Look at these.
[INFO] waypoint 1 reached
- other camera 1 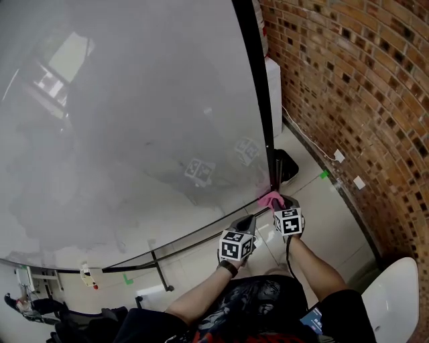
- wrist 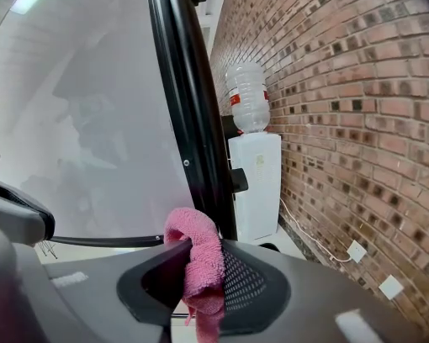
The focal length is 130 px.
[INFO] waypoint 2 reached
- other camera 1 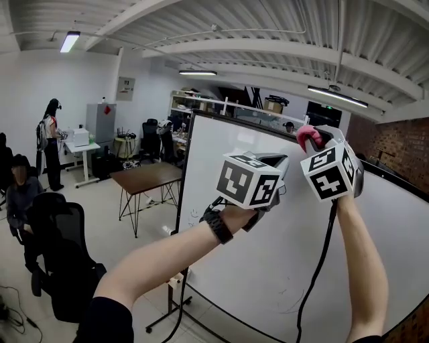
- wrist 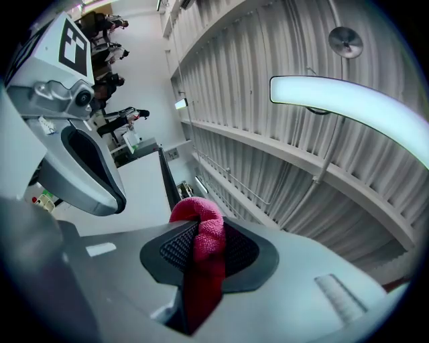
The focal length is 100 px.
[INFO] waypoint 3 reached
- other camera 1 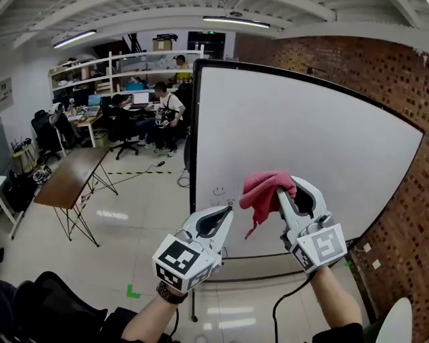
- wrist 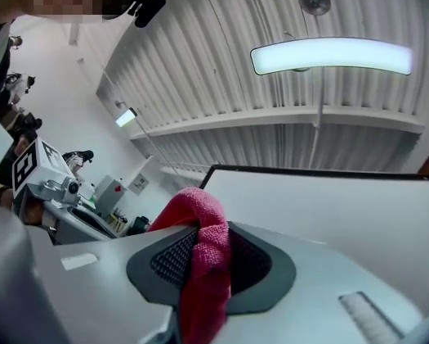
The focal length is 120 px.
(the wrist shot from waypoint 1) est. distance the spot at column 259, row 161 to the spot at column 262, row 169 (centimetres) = 7.2
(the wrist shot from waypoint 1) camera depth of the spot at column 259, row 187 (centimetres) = 97.6
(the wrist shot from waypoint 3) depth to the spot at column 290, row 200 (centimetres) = 24.4
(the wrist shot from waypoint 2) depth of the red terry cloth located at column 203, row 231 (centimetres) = 8.2
